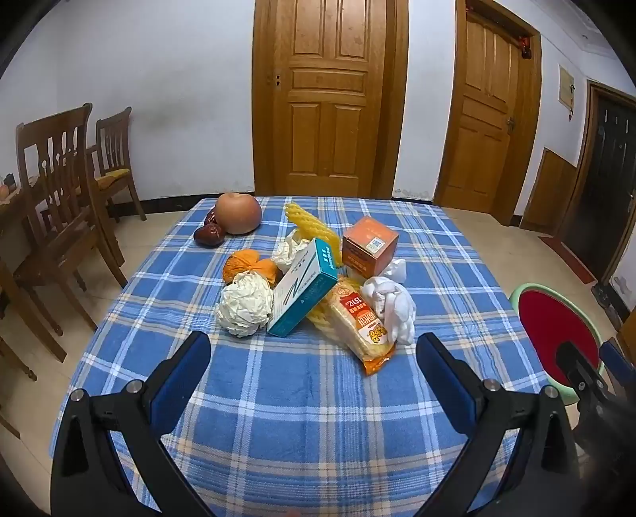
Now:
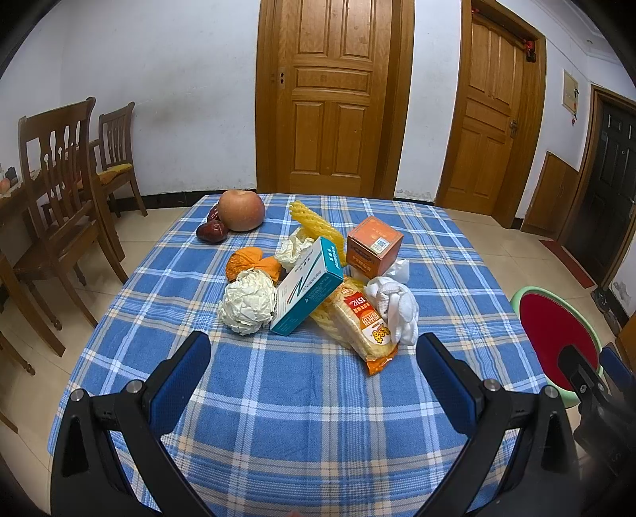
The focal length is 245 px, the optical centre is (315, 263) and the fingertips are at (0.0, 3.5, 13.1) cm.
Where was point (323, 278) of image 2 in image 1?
[317, 279]
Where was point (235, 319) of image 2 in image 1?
[232, 321]
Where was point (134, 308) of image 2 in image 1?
[132, 312]
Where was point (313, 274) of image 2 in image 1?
[308, 275]
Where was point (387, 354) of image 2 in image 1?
[384, 354]
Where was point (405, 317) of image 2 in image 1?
[401, 316]
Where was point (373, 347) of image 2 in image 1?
[370, 347]
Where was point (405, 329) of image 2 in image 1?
[401, 329]
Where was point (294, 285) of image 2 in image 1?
[290, 286]
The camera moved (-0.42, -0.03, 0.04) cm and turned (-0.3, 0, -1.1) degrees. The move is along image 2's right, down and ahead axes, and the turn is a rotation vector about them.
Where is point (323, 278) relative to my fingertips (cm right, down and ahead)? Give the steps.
In image 1: (317, 279)
Lens distortion: small
With the camera's turn undone = (317, 279) rotated by (0.3, 0, 1.1) degrees = (317, 278)
Disparity in x = 317 - 323 = -6 px, too small to triangulate
Estimated depth: about 18.5 cm
Right of the camera = (x - centre x) * depth / focal length = (323 - 315) * 18.5 / 245 = 0.6 cm
Down from the camera = (y - centre y) * depth / focal length = (278 - 263) * 18.5 / 245 = 1.1 cm
Offset = (right, down, depth) - fingertips = (0.6, 1.1, 18.5) - (0.0, 3.5, 13.1) = (0.6, -2.4, 5.4) cm
Would the fingertips close on that exact spot? no
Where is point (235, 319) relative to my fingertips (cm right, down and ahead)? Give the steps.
In image 1: (232, 321)
Lens distortion: small
With the camera's turn undone = (232, 321) rotated by (0.3, 0, 1.1) degrees = (231, 318)
Disparity in x = 231 - 235 = -4 px, too small to triangulate
Estimated depth: about 20.4 cm
Right of the camera: about -7.0 cm
Down from the camera: about 5.0 cm
Offset = (right, down, depth) - fingertips = (-7.0, 5.0, 20.4) - (0.0, 3.5, 13.1) = (-7.0, 1.5, 7.3) cm
Would the fingertips close on that exact spot? no
